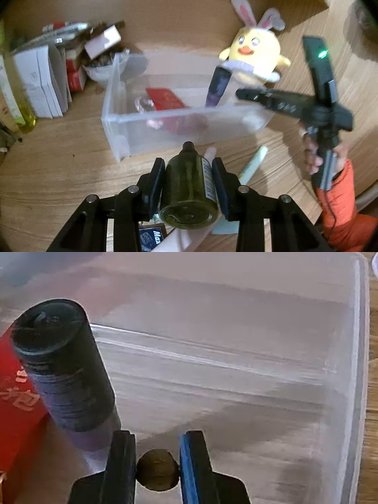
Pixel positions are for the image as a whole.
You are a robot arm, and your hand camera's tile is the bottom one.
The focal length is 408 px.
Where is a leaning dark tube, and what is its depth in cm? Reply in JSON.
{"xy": [68, 376], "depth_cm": 12.5}
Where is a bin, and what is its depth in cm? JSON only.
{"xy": [361, 369], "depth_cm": 11.7}
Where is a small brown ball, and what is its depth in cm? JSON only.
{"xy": [156, 472], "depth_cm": 11.5}
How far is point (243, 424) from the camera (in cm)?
19.6
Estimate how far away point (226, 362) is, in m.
0.225
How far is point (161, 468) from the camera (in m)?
0.116
